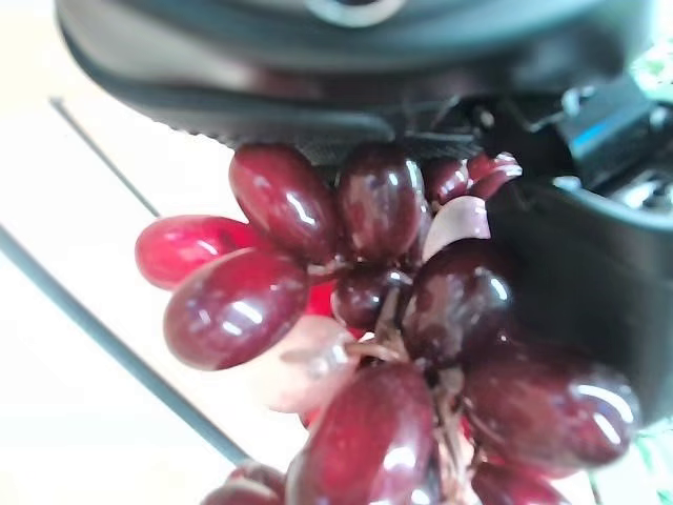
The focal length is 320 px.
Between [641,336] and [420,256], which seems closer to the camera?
[641,336]

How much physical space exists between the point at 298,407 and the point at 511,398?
0.147 feet

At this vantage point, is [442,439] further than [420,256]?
No

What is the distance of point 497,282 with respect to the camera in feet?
0.222

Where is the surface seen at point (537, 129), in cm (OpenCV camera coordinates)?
(3.5, -2.5, 6.0)

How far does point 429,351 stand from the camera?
0.069m

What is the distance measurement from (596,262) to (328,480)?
0.064 metres

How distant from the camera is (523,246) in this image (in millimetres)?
70

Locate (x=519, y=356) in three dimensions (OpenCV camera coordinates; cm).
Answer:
(3.4, 1.9, 6.5)

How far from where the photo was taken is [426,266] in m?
0.076

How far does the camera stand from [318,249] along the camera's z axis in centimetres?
7.4

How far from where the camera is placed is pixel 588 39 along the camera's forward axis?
0.153ft

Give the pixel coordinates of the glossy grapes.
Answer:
(379, 348)

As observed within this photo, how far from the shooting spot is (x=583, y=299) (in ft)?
0.215

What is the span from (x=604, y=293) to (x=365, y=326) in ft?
0.167

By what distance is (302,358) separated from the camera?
69 mm
